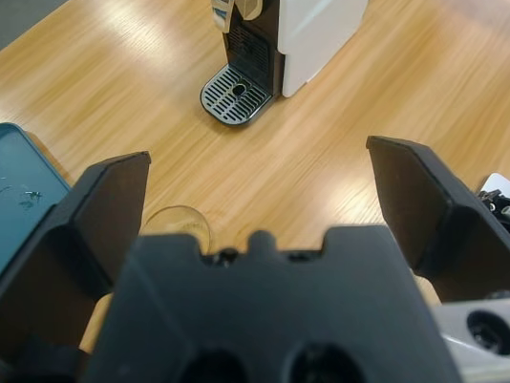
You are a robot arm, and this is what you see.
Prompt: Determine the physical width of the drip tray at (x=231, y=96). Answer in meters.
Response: about 0.081 m

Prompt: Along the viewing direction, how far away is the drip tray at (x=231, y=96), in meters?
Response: about 0.389 m

